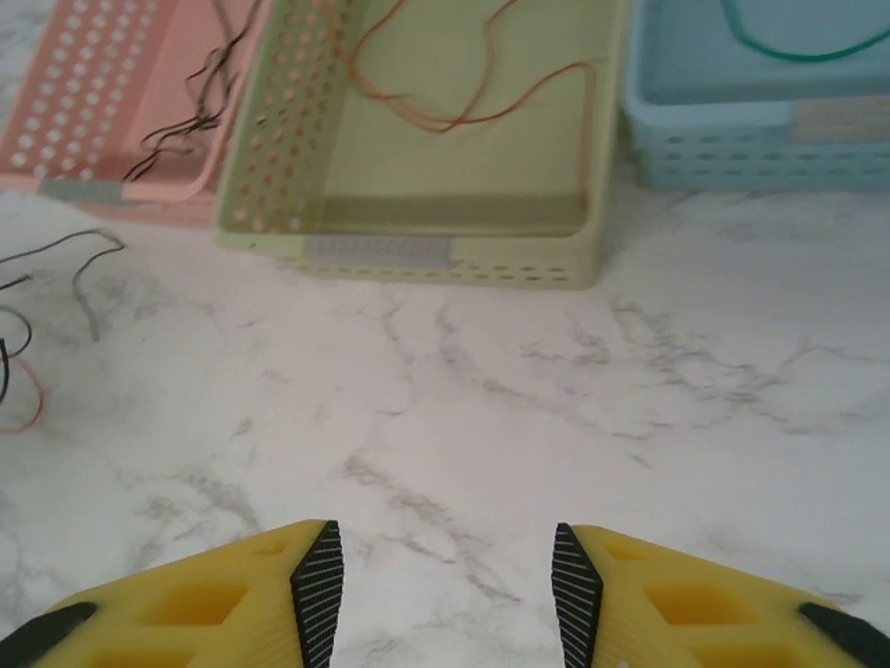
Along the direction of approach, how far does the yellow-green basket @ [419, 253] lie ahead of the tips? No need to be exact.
Roughly 0.18 m.

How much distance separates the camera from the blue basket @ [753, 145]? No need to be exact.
Roughly 0.24 m.

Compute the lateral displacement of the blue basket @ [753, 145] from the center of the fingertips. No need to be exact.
Right: 0.14 m.

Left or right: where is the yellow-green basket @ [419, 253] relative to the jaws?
Left.

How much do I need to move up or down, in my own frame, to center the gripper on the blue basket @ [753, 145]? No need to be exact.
Up: 0.04 m.

